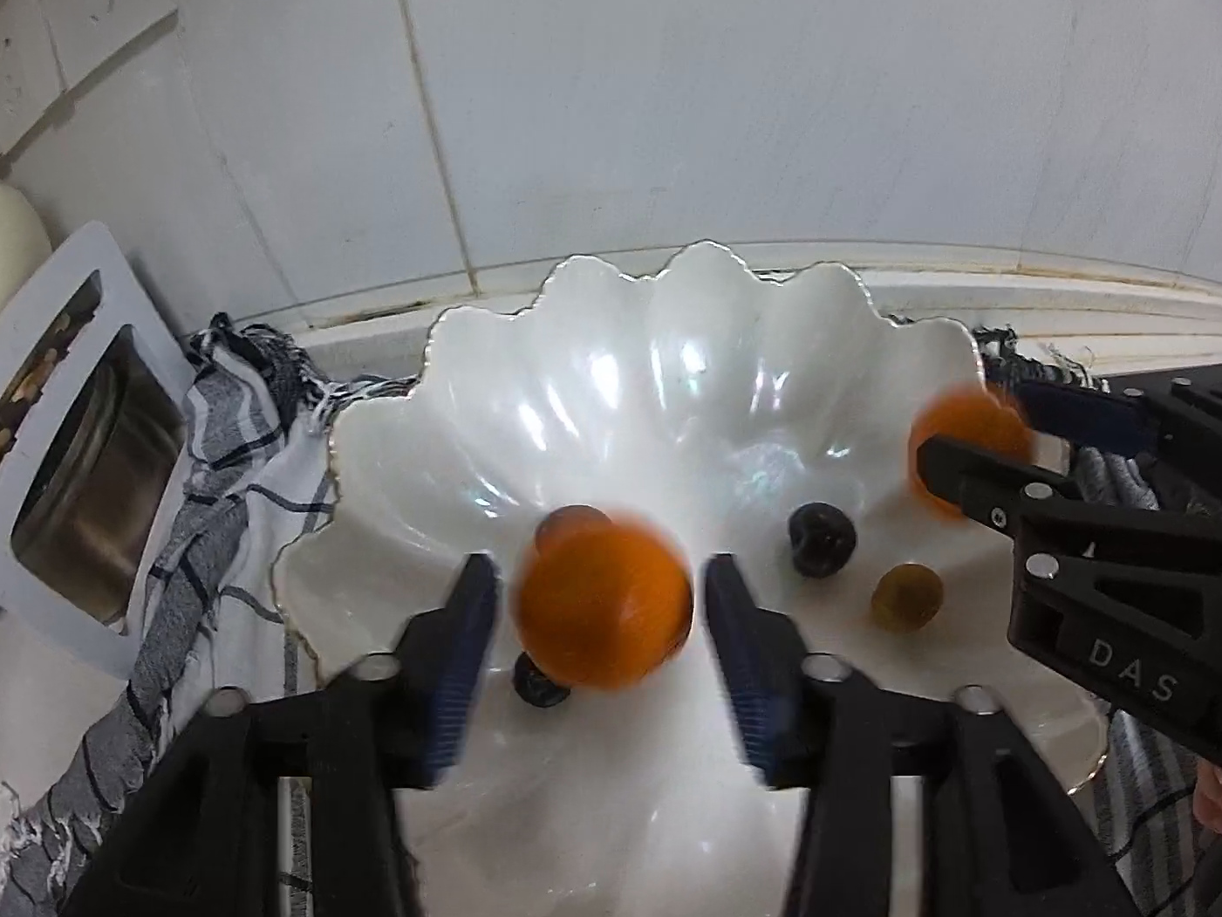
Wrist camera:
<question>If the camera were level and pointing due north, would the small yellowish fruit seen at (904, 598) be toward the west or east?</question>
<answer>east</answer>
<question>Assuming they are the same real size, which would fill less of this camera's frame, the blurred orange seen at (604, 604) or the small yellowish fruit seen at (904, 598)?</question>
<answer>the small yellowish fruit</answer>
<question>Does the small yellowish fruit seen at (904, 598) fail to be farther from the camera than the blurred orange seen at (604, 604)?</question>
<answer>no</answer>
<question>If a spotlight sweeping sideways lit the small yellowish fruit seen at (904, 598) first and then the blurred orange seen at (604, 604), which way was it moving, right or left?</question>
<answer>left</answer>
